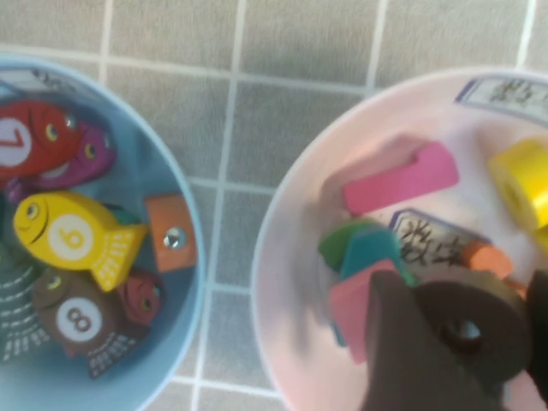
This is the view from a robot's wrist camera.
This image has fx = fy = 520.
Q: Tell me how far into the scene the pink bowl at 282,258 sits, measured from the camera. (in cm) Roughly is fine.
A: Somewhere near 17 cm.
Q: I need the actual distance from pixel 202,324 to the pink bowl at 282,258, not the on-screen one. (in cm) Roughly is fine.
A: Roughly 5 cm.
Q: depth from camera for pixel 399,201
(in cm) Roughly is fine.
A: Depth: 17 cm.
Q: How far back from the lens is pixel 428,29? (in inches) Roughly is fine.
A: Roughly 7 in.
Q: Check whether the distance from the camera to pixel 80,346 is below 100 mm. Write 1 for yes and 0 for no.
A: 0
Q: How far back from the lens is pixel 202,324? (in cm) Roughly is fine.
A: Depth: 20 cm.
